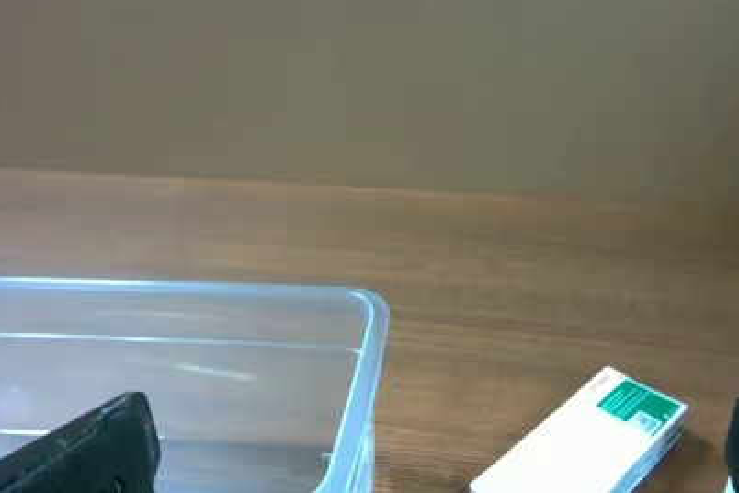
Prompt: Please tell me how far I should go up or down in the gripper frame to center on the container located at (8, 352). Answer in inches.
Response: Shift 5.3 inches down.

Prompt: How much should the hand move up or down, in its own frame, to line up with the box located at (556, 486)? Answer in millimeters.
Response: Shift 162 millimeters down.

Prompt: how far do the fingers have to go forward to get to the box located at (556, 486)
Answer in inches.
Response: About 4.9 inches, forward only.

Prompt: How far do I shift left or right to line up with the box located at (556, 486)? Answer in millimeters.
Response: About 45 millimeters right, I think.

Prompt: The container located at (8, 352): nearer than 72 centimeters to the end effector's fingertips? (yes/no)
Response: Yes

